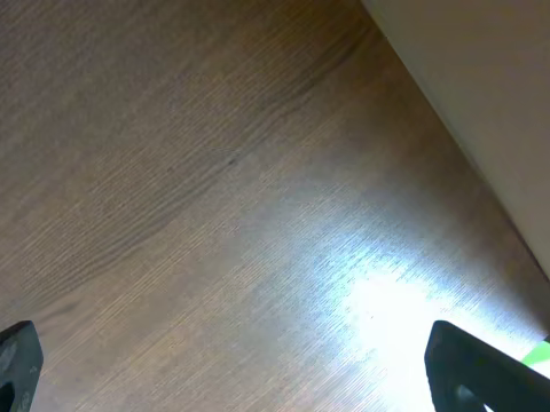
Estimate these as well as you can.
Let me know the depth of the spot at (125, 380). Approximately 13 inches
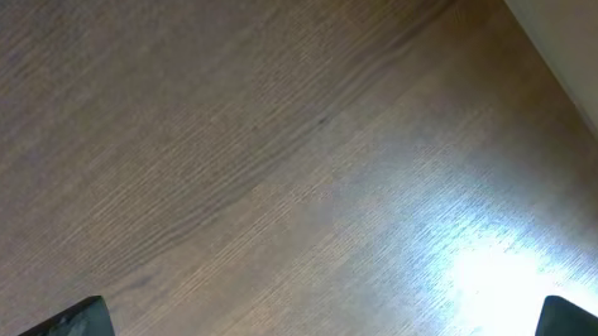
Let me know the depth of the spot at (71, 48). Approximately 12 inches
